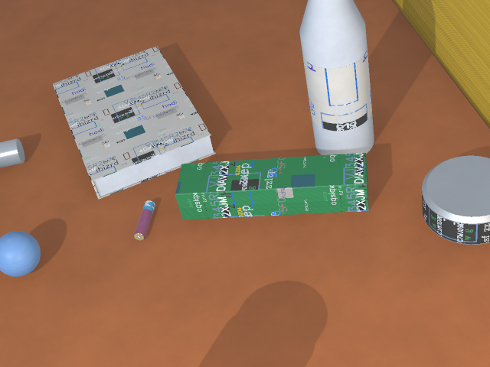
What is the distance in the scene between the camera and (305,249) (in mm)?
763

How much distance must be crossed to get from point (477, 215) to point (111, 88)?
1.449 ft

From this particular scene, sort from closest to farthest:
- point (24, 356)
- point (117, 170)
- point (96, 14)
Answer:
point (24, 356)
point (117, 170)
point (96, 14)

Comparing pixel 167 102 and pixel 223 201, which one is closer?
pixel 223 201

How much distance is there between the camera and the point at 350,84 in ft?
2.544

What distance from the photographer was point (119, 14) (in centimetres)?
111.5

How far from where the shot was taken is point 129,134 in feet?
2.900

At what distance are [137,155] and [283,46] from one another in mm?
251

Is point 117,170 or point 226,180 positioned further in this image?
point 117,170

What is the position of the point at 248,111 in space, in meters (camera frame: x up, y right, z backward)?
(0.079, 0.004, -0.922)

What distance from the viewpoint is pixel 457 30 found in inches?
34.12

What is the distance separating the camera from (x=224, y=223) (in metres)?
0.804

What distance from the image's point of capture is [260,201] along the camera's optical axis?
2.585 ft

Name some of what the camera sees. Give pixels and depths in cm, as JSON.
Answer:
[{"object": "ball", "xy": [18, 254], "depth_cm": 76.9}, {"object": "book", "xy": [132, 121], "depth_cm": 89.8}]

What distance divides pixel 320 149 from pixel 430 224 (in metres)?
0.151

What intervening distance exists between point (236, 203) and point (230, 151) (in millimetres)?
101

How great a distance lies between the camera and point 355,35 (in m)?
0.747

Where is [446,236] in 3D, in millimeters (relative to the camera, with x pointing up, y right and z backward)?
(-47, 177, -737)
